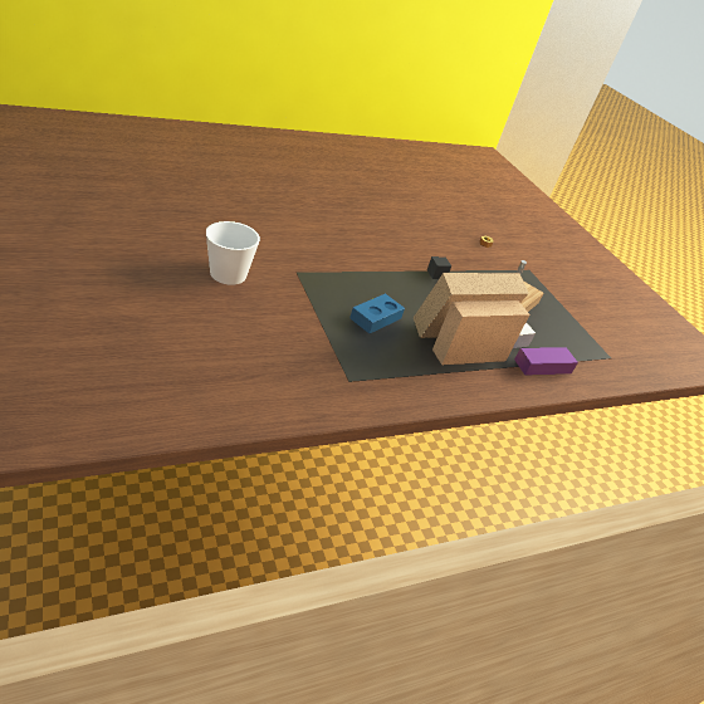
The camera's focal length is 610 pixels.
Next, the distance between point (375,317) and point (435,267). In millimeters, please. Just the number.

237

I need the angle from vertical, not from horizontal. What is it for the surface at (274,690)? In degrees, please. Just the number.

0

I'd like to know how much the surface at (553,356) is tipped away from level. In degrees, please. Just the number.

1

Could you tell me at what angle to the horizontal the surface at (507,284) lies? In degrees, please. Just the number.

17

